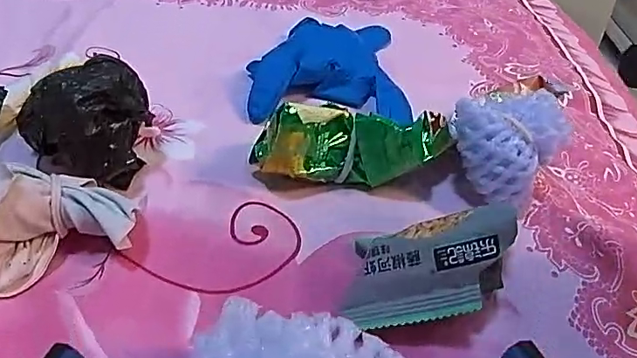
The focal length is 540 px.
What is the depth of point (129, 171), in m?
0.268
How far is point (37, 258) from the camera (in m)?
0.221
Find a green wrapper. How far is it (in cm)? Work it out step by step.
Location: (310, 140)
Endpoints: (257, 139), (442, 153)
Apparent size = √((442 − 257)² + (153 − 139)²) = 186 px
True size ≈ 9.8 cm
Distance = focal length × true size / apparent size = 540 × 9.8 / 186 = 28.5 cm
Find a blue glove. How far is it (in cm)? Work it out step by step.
Location: (329, 61)
Endpoints: (247, 70), (384, 71)
Apparent size = √((384 − 247)² + (71 − 70)²) = 137 px
True size ≈ 9.4 cm
Distance = focal length × true size / apparent size = 540 × 9.4 / 137 = 37.1 cm
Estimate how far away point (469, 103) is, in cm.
27.3
